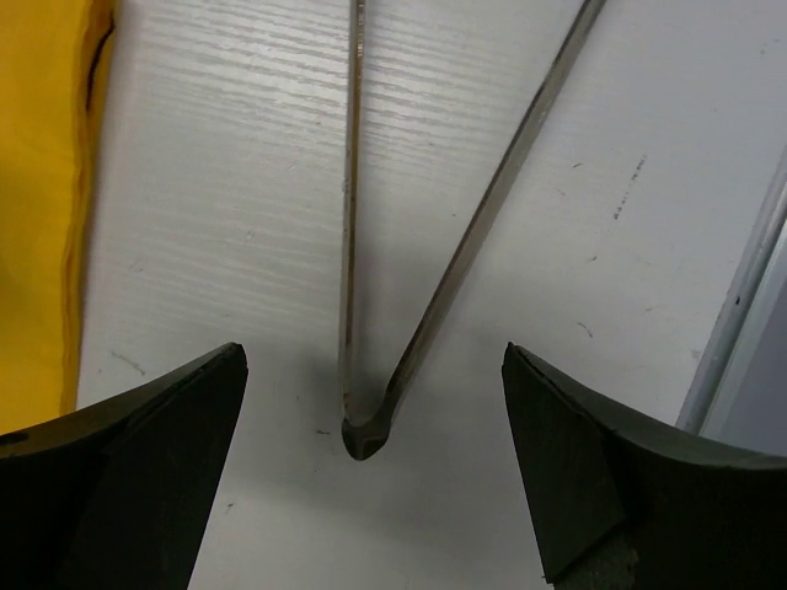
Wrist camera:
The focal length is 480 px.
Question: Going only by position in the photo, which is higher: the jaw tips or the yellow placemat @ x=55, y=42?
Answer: The yellow placemat @ x=55, y=42

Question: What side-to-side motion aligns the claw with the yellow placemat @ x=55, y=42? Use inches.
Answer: Left by 4.1 inches

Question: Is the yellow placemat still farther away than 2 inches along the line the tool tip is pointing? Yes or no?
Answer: Yes

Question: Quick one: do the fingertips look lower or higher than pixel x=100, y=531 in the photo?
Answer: Higher

